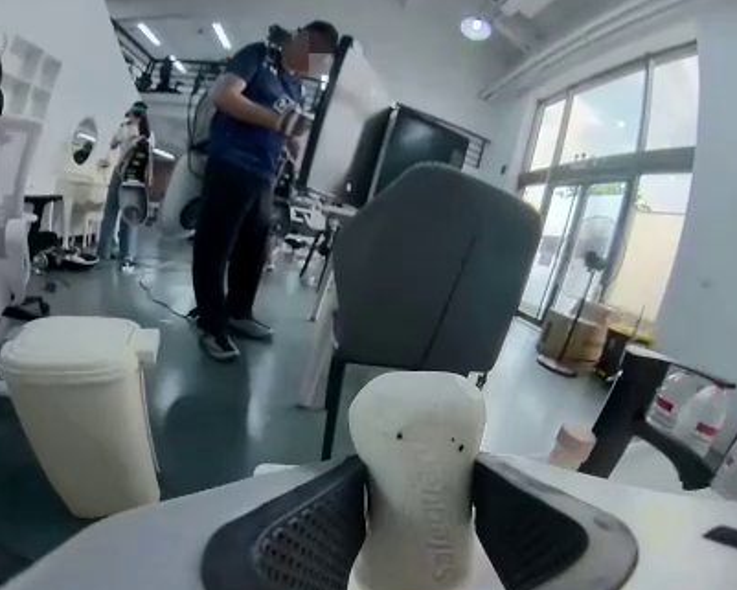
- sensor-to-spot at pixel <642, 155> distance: 2.3 m.
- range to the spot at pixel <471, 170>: 5.7 m.
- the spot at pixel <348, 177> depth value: 0.9 m.
